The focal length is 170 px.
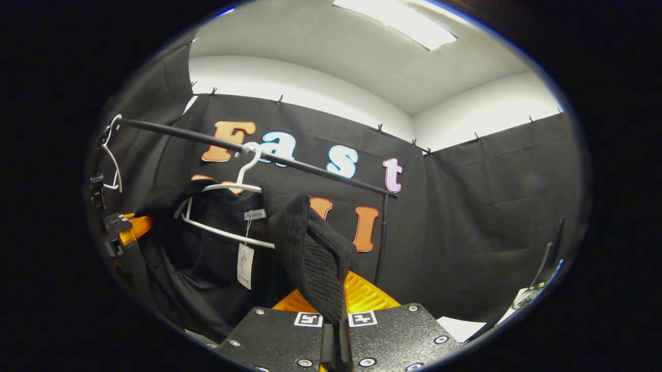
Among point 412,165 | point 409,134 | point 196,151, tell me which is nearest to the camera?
point 196,151

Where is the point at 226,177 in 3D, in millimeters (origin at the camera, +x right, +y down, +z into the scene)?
(-580, -77, 776)

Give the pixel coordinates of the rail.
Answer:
(268, 155)

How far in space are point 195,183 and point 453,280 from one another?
4.965 ft

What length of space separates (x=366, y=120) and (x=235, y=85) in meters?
1.88

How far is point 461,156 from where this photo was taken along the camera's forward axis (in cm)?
109.0

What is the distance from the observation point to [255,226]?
0.894 feet

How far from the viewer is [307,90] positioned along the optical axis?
1834 millimetres

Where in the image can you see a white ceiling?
(331, 57)

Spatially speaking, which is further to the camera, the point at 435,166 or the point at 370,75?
the point at 370,75

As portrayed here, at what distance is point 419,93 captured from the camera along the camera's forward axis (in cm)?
208.2

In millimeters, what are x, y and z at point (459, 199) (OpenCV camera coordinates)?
(1005, 84, 1025)

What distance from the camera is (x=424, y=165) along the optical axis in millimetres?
1407

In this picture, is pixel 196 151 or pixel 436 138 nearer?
pixel 196 151

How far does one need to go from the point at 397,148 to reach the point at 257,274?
1.40 metres

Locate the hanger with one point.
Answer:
[231, 235]

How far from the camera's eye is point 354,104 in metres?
2.10

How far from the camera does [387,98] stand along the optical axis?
2.42 m

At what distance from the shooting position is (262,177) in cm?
87.2

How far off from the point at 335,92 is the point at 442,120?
1.71 m
